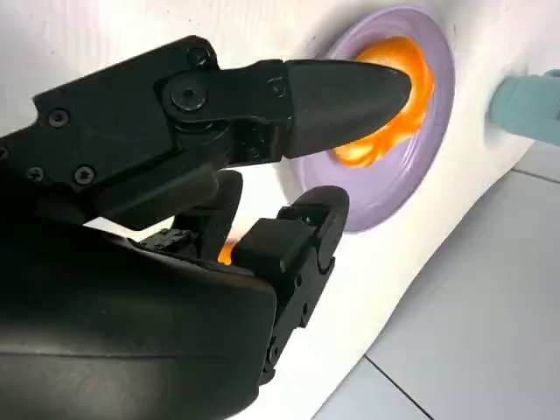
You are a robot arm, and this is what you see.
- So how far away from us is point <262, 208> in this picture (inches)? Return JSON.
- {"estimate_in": 11.4}
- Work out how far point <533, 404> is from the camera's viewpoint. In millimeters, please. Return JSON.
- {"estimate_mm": 441}
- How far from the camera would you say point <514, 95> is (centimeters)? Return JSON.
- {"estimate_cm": 43.7}
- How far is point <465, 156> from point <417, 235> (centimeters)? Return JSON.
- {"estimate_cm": 13.0}
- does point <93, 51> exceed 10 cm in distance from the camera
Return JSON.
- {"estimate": true}
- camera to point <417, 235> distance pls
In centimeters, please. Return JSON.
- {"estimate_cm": 50.0}
